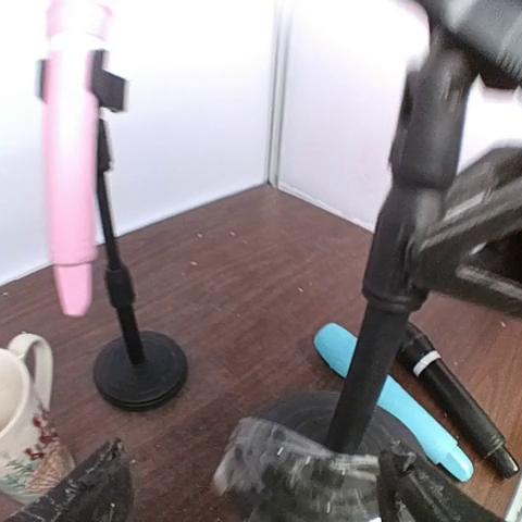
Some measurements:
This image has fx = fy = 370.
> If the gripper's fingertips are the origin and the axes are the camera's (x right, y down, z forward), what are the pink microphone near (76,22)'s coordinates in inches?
(-4.1, -7.9, 2.8)
